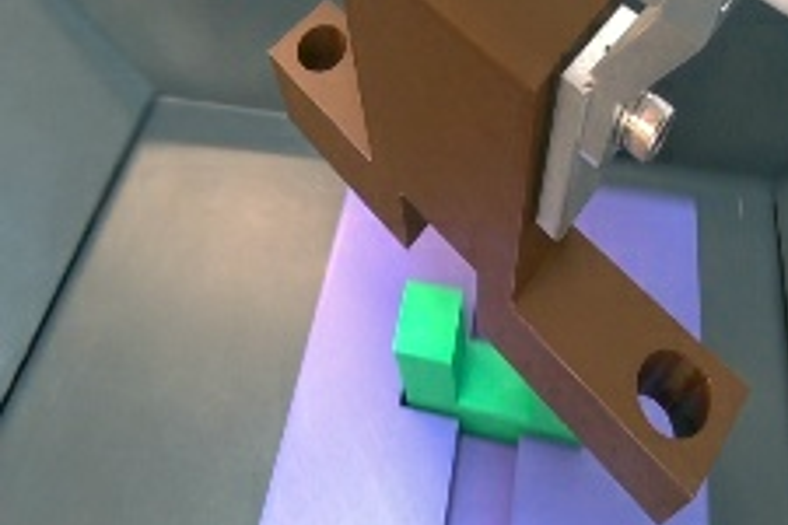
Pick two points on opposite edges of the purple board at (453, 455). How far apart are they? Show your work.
Actual size ≈ 22.5 cm
Opposite edges: (293, 413), (706, 523)
Apparent size = sqrt((706 - 293)^2 + (523 - 413)^2) = 427 px
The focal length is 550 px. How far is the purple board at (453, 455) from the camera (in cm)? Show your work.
Distance = focal length * actual size / apparent size = 550 * 22.5 / 427 = 29.0 cm
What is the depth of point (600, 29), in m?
0.110
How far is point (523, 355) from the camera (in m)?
0.172
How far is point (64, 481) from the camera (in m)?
0.361
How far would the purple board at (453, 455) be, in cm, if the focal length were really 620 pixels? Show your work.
Distance = focal length * actual size / apparent size = 620 * 22.5 / 427 = 32.7 cm
